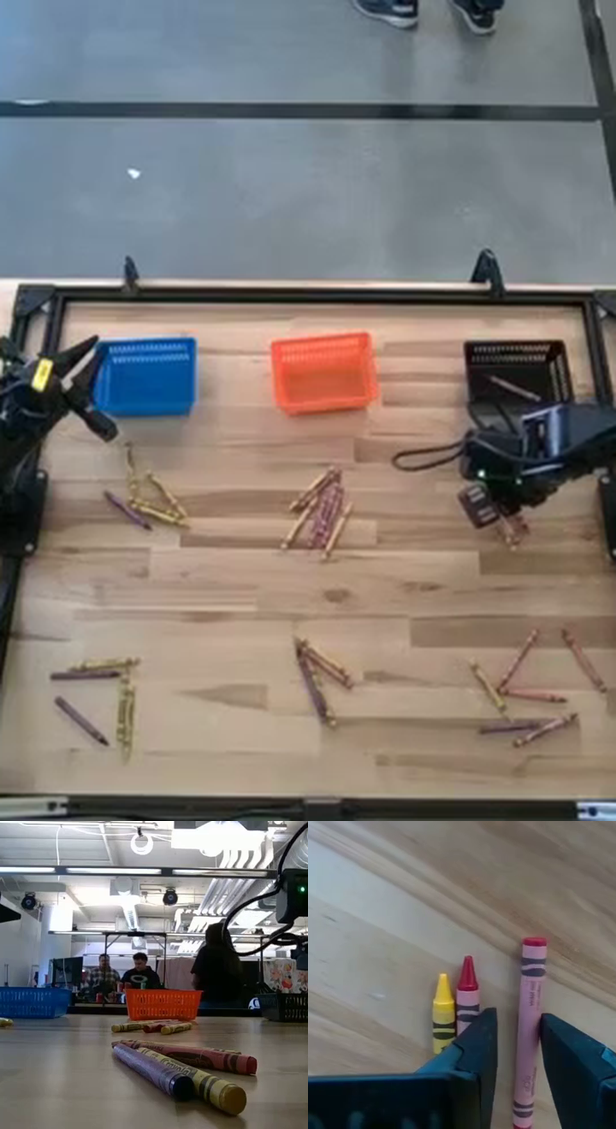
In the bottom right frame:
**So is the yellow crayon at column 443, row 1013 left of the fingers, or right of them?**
left

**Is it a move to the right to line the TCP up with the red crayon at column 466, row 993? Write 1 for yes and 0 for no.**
0

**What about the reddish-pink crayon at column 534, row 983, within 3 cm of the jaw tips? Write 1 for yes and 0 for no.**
1

